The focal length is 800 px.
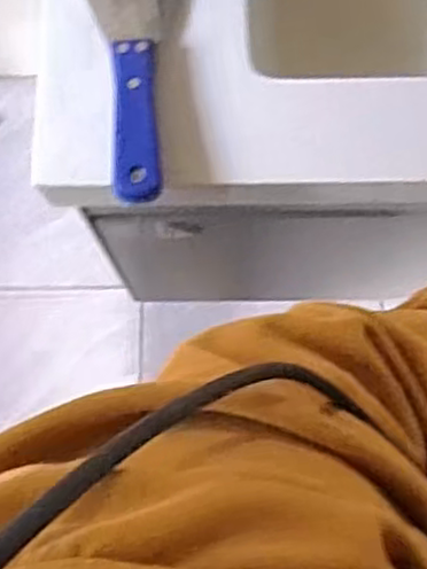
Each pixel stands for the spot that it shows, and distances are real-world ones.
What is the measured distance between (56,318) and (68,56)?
2.769 ft

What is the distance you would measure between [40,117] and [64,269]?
0.810 m

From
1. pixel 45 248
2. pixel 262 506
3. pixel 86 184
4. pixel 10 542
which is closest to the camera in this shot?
pixel 10 542

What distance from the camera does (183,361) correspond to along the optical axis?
0.271 m

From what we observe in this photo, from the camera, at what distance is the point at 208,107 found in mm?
557

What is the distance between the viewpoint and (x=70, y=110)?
545mm

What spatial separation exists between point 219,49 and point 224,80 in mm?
23

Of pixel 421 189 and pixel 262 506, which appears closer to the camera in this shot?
pixel 262 506

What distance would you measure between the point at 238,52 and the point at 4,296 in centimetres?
89.3

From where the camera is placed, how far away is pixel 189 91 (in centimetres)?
55.7

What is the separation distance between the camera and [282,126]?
1.861 ft

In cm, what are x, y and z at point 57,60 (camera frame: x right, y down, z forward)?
(-11.2, -16.1, 55.9)

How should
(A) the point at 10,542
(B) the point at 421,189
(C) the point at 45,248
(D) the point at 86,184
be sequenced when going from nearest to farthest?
(A) the point at 10,542, (D) the point at 86,184, (B) the point at 421,189, (C) the point at 45,248

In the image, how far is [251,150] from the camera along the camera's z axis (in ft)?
1.869

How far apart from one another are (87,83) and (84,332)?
0.849 metres

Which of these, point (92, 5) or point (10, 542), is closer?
point (10, 542)

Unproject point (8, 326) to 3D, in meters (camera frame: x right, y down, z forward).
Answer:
(-0.347, 0.070, 1.359)

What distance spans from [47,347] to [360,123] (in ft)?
2.976

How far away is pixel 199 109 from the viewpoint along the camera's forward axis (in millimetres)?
557

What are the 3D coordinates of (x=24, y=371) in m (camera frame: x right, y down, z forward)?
(-0.319, 0.144, 1.362)

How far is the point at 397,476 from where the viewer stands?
0.233m

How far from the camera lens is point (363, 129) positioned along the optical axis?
0.568 m

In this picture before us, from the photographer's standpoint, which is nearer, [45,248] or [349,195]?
[349,195]
